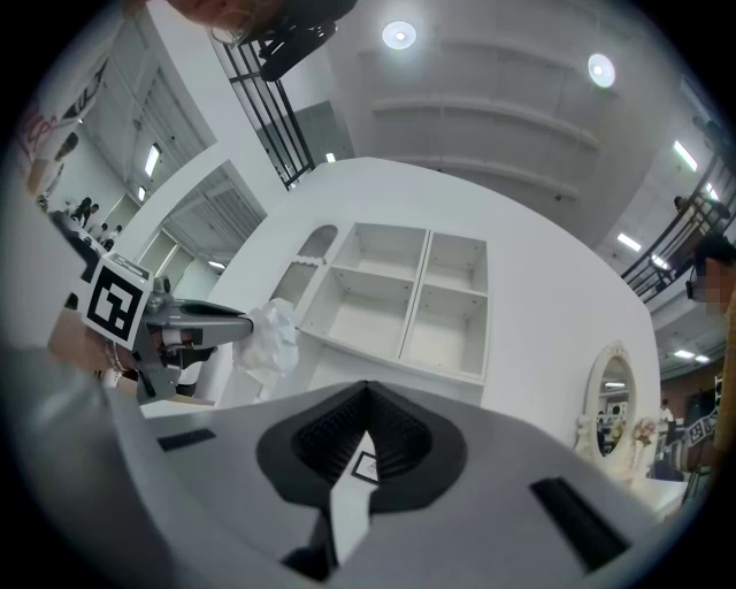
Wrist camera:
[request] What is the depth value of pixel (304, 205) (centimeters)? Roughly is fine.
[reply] About 166 cm.
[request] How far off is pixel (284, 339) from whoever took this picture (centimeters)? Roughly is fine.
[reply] About 20 cm.
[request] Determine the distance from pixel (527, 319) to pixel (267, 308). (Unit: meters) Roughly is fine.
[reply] About 1.07 m.
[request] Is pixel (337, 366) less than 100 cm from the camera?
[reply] Yes.
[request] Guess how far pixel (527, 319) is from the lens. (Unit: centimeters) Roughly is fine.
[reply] About 71 cm.
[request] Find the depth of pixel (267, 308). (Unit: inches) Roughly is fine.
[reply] About 8 in.
